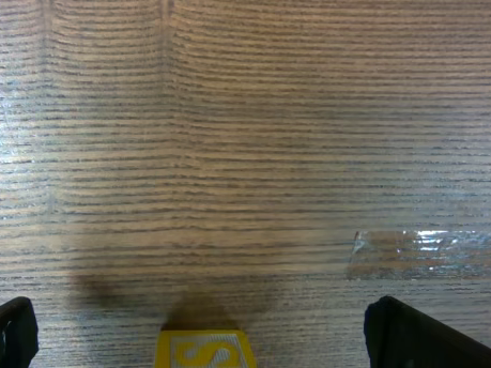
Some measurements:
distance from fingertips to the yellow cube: 1.6cm
